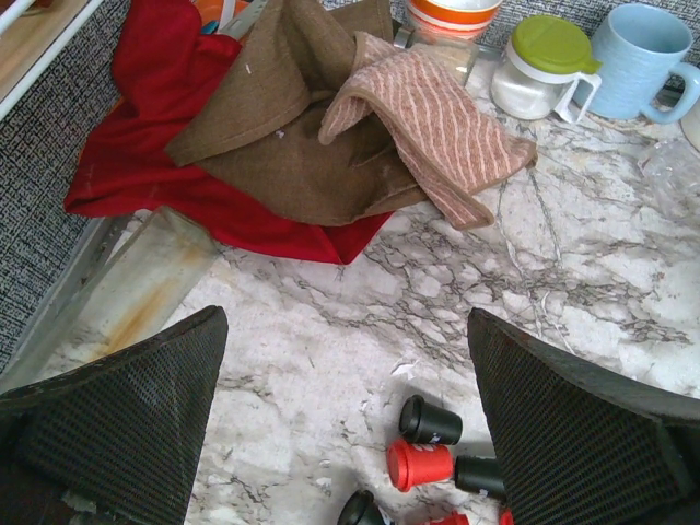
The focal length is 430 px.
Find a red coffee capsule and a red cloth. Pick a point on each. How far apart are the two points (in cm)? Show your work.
Red coffee capsule: at (413, 464), depth ≈ 30.6 cm
Red cloth: at (168, 66), depth ≈ 43.7 cm
Offset in the image plane ≈ 41.8 cm
Depth offset = 43.7 - 30.6 = 13.1 cm
Straight-line distance = √(offset in the image plane² + depth offset²) = √(41.8² + 13.1²) = 43.8 cm
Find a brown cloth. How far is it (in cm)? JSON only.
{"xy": [457, 152], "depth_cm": 41.2}
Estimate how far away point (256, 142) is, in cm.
37.5
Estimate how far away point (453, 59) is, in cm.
47.4
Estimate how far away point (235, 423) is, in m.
0.337
